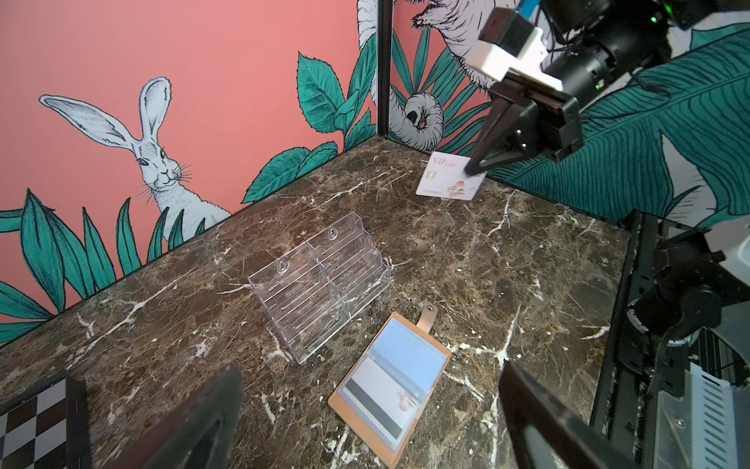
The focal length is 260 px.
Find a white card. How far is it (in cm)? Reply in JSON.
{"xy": [446, 183], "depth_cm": 32.2}
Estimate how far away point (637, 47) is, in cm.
24.9
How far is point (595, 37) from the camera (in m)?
0.257
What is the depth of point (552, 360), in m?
0.383
